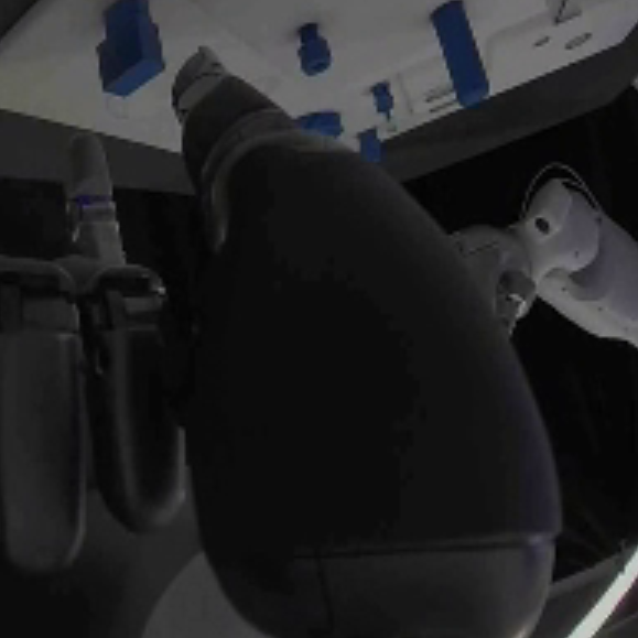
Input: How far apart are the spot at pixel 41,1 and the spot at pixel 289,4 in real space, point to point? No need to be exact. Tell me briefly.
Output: Best guess: 91 mm.
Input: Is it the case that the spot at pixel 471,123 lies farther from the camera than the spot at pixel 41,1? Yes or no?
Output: yes
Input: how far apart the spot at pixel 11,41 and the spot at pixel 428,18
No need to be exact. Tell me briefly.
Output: Roughly 185 mm in a straight line.
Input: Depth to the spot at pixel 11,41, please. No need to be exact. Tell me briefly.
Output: The spot at pixel 11,41 sits about 121 mm away.
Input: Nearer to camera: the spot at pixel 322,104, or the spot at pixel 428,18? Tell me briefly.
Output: The spot at pixel 428,18 is closer to the camera.
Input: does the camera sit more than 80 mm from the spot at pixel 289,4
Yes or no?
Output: yes
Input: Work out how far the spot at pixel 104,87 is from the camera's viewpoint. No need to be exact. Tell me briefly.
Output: It's roughly 130 mm from the lens.
